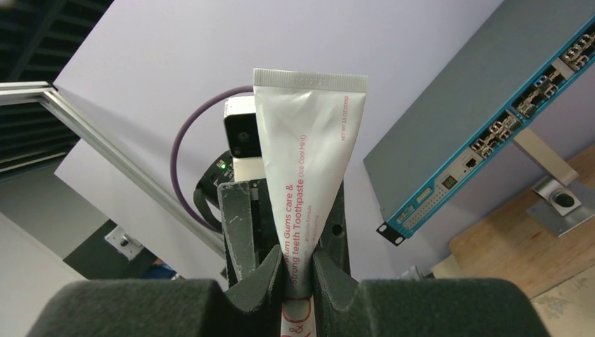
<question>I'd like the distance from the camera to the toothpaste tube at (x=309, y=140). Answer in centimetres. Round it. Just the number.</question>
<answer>13</answer>
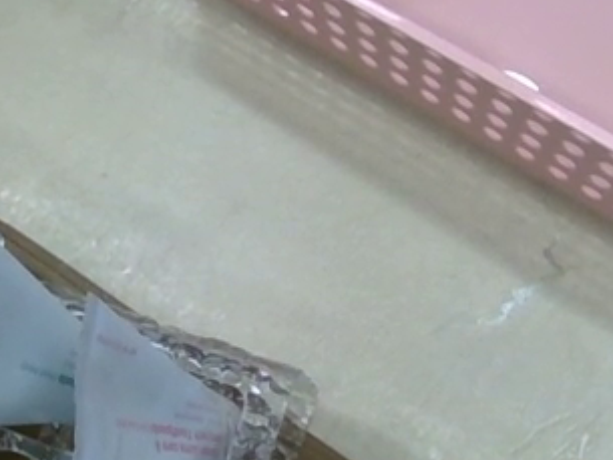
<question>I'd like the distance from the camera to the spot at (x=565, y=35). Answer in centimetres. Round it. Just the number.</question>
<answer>39</answer>
